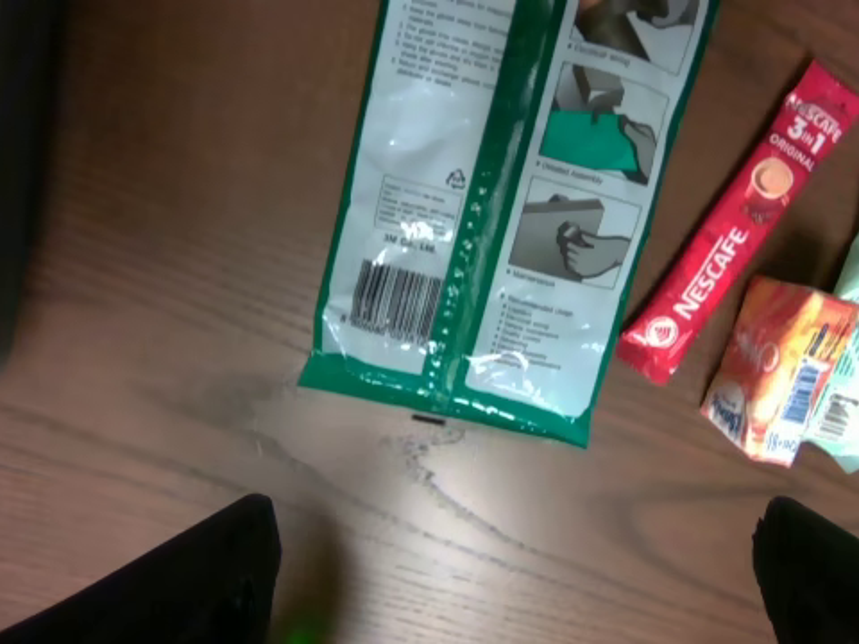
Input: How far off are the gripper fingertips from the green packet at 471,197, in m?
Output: 0.177 m
